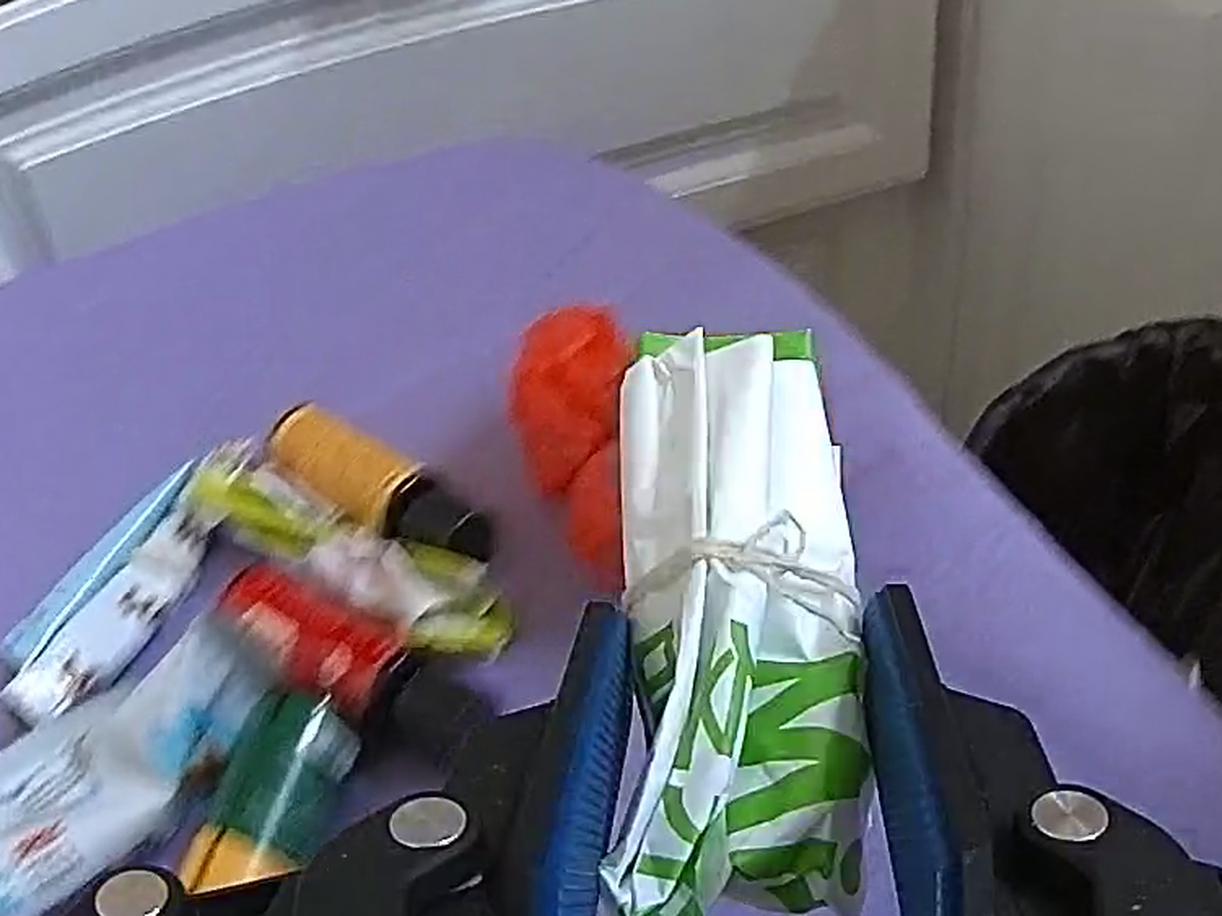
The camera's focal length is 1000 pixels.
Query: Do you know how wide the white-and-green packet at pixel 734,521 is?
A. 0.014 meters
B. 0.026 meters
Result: B
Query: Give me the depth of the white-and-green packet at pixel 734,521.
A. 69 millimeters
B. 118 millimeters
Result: B
